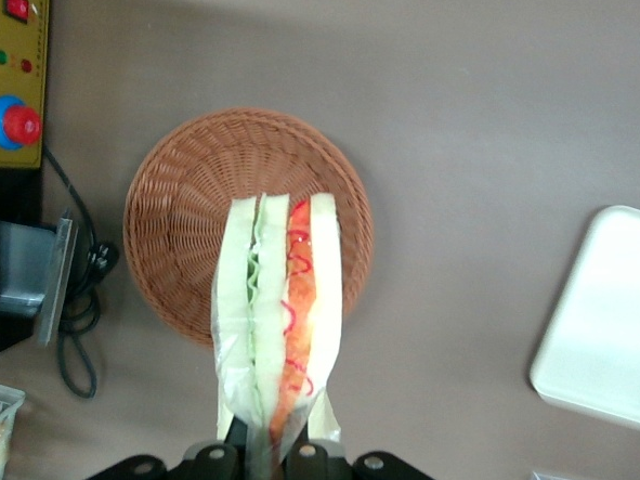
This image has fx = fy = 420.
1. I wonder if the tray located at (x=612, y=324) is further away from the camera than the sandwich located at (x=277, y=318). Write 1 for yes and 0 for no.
1
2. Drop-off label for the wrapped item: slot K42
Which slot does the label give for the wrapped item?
The label gives slot K42.
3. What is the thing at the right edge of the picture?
It is a white, tray-like object with rounded corners.
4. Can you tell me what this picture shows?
A black gripper holds a wrapped sandwich over a round brown wicker basket, with a white tray-like object to the right and a yellow control box with a red button at the upper left.
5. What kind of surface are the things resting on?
They are on a plain, smooth grey surface.
